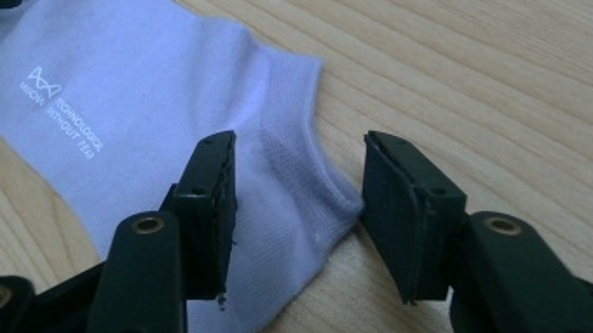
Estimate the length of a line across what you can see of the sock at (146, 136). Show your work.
Physical size ≈ 8.5 cm
Edge pixels: (68, 203), (260, 42)
Size in pixels = √((260 - 68)² + (203 - 42)²) = 251 px
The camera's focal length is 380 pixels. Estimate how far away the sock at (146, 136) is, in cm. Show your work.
Distance = focal length × physical size / size in pixels = 380 × 8.5 / 251 = 12.9 cm
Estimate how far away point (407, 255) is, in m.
0.072
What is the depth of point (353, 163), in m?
0.117
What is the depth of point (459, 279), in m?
0.066
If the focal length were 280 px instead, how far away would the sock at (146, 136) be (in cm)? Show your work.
Distance = focal length × physical size / size in pixels = 280 × 8.5 / 251 = 9.5 cm
